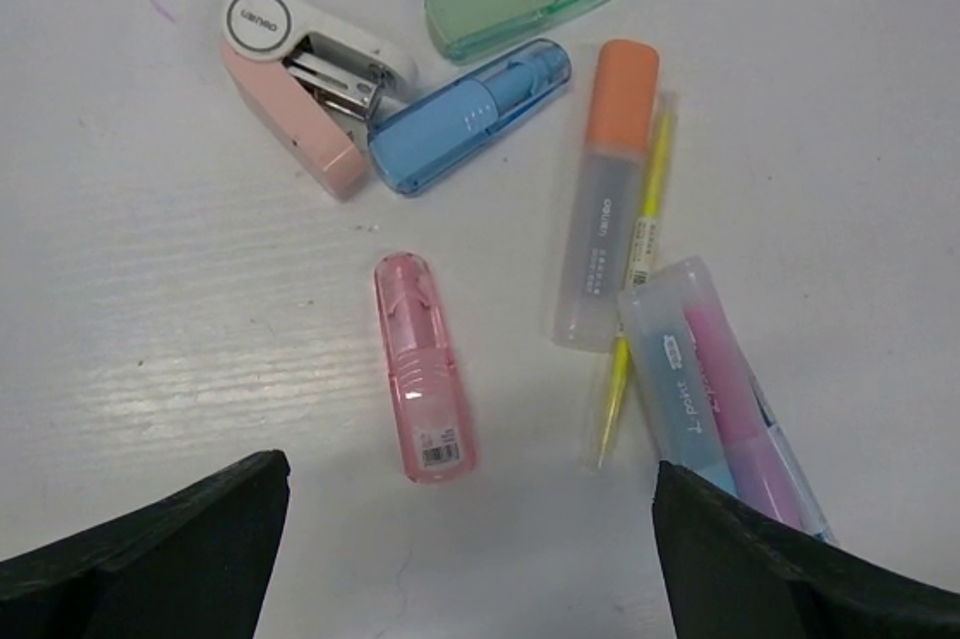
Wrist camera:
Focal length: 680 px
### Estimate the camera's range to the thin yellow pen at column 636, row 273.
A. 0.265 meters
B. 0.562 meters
A. 0.265 meters

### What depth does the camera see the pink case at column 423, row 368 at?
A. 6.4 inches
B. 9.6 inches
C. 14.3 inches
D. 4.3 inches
B. 9.6 inches

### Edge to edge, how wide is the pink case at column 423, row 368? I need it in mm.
25 millimeters.

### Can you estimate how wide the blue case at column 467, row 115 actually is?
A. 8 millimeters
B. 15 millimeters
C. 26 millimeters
C. 26 millimeters

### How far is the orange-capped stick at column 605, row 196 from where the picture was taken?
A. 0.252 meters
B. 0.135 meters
A. 0.252 meters

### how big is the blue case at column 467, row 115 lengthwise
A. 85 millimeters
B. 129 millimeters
A. 85 millimeters

